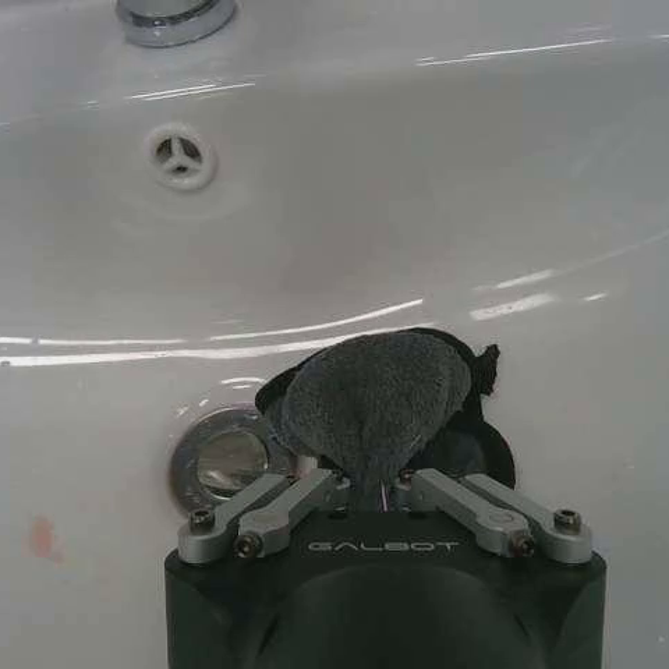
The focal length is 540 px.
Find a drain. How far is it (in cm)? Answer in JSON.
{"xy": [181, 159], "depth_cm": 21.3}
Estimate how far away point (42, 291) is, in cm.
26.9
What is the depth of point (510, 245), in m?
0.25
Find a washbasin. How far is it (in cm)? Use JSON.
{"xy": [549, 181], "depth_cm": 23.4}
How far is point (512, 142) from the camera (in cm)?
22.3
